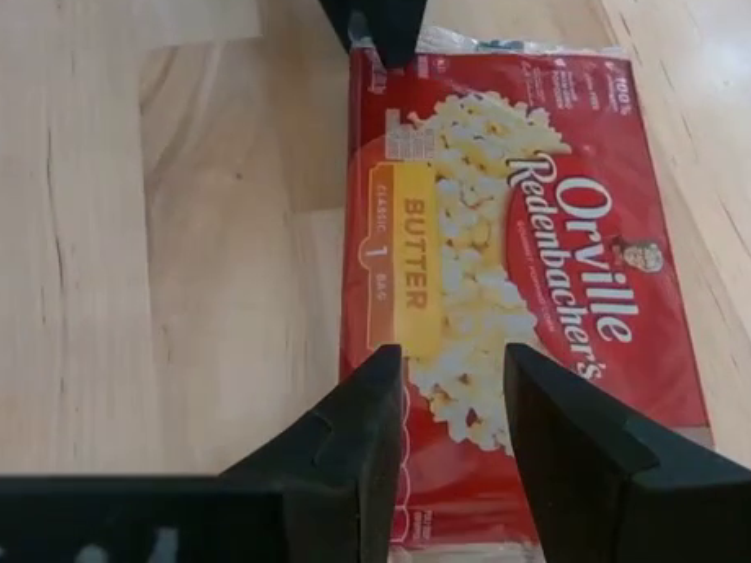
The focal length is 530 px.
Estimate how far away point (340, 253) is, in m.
0.167
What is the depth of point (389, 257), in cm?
15.0
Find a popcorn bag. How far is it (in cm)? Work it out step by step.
Location: (508, 247)
Edges: (344, 324), (669, 254)
Size in pixels = √((669 − 344)² + (324 − 254)²) = 332 px
Real size ≈ 9.9 cm
Depth = focal length × real size / size in pixels = 530 × 9.9 / 332 = 15.8 cm
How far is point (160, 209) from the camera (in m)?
0.168
